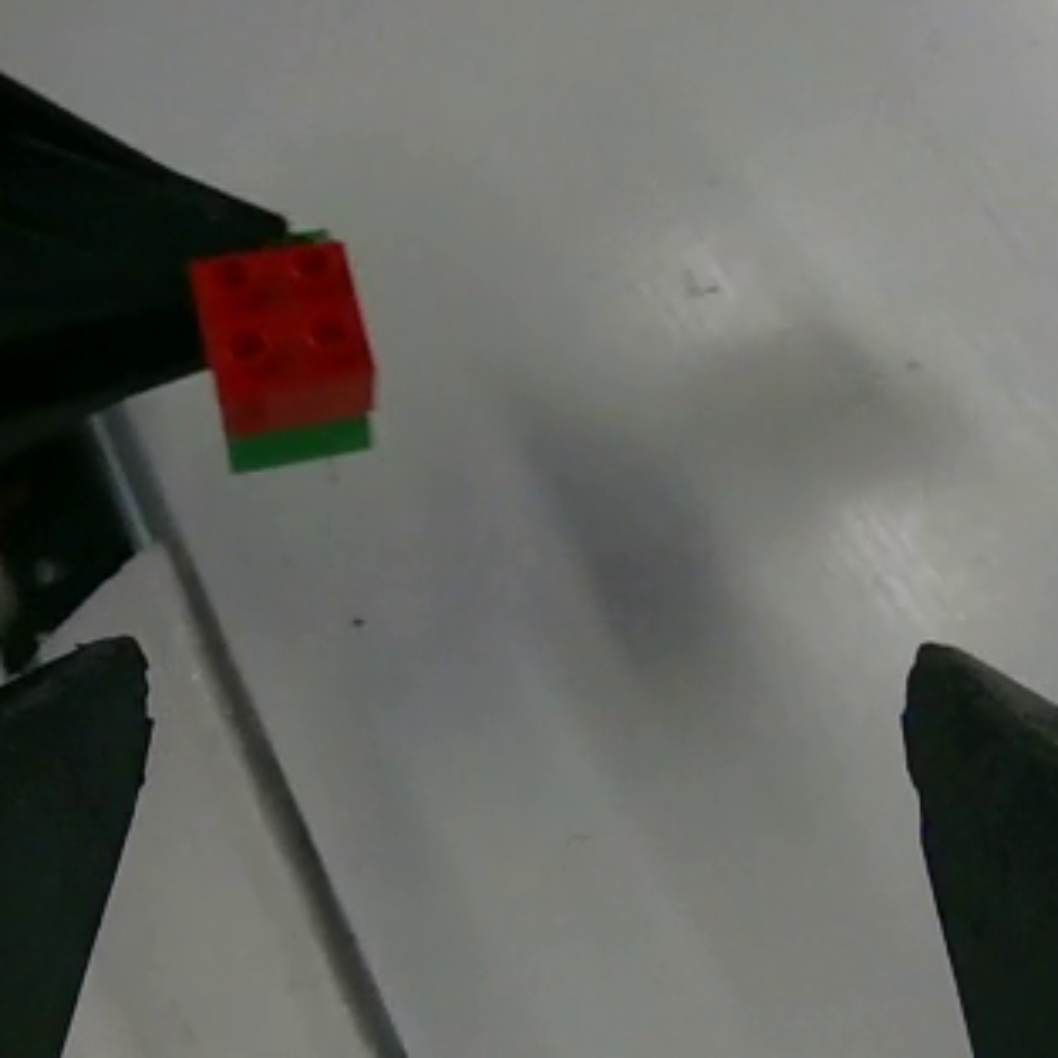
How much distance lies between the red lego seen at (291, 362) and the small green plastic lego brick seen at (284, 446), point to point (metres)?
0.023 metres
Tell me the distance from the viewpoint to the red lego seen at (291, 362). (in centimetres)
26.4 centimetres
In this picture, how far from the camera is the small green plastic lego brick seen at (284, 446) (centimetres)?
28.0 centimetres
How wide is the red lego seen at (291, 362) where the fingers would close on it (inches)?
1.2 inches
